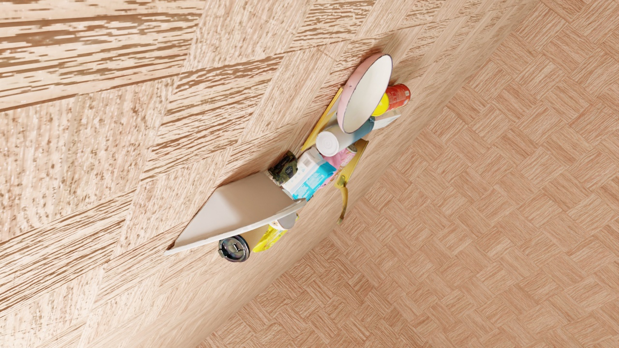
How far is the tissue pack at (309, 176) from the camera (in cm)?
116.4
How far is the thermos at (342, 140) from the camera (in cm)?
113.5
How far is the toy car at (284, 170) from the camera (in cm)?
106.6
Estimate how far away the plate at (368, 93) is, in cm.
98.0
